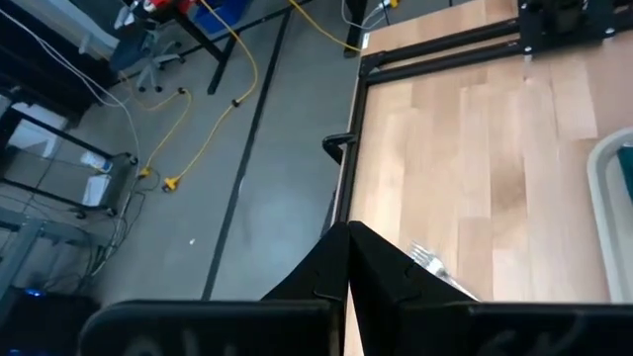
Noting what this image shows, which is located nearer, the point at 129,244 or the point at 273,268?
the point at 273,268

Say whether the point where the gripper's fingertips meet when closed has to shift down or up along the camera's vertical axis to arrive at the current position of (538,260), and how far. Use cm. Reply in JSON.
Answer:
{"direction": "down", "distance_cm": 9.0}

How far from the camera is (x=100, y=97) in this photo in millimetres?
3790

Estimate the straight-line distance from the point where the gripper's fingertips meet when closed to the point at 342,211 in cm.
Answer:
51.5

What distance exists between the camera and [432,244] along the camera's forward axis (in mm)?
516

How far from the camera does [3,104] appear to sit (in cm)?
219.3

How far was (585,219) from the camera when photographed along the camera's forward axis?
0.427 m

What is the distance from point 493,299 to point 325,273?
46.7 cm

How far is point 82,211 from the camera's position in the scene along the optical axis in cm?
278.2

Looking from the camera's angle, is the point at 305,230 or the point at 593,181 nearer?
the point at 593,181

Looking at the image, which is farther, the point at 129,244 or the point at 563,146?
the point at 129,244

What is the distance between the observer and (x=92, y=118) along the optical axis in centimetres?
390.1

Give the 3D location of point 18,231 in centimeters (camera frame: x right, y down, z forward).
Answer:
(-208.8, 35.1, 219.6)

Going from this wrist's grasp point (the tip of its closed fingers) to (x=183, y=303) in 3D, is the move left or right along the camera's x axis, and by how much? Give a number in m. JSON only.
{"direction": "left", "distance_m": 0.025}

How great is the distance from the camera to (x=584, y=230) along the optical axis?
42.2 cm

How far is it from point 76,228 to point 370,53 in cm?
280.5

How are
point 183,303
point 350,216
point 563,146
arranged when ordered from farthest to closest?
point 350,216 > point 563,146 > point 183,303

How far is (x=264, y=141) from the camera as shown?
216.1 cm

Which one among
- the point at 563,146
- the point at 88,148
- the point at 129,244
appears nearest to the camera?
the point at 563,146

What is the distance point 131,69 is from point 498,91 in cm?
435.4

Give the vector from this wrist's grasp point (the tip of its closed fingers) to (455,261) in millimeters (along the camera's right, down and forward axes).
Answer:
(198, 104, 378)

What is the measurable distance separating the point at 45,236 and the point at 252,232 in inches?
68.18

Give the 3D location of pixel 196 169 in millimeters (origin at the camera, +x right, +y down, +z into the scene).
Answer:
(-929, -88, 2409)

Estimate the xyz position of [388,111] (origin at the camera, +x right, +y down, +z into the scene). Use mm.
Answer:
(146, -149, 679)

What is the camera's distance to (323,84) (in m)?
2.117

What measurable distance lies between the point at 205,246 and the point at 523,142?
188.3 cm

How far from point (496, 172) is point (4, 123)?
3.016m
